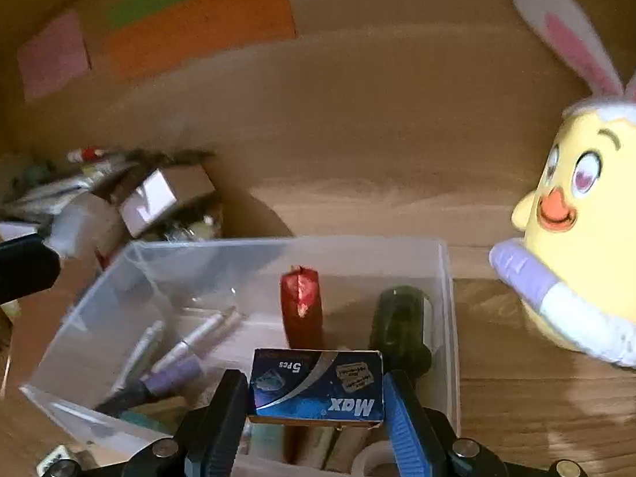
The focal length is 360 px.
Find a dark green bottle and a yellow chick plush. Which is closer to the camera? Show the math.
Dark green bottle: pixel (400, 332), depth ≈ 21.6 cm
Yellow chick plush: pixel (612, 220), depth ≈ 14.2 cm
Depths: 14.2 < 21.6
Closer: yellow chick plush
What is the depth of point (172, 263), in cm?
28.8
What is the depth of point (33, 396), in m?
0.173
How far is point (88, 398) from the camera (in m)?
0.228
